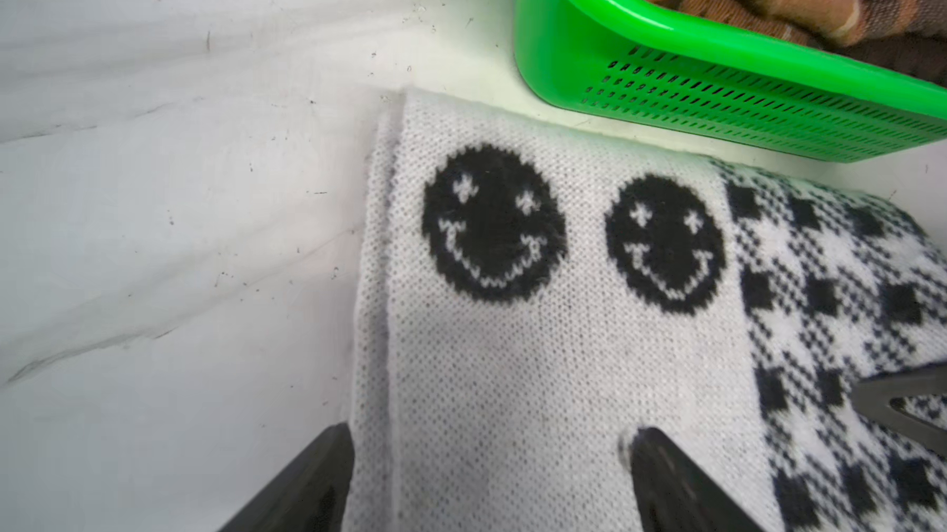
Looking at the wrist camera feed, what's the up/down separation between the green basket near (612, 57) and the gripper's pointing line? In metres, please. A rough figure will do.
Answer: 0.09 up
For alignment with the houndstooth cloth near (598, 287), what lateral step should the arm take? In metres, please. A rough figure will do.
Answer: 0.04 to the right
The gripper must shift which way to line up with the green basket, left or right?
Answer: right
With 0.13 m more along my pointing direction, would I still be short of the houndstooth cloth? (Y/N)
Answer: N
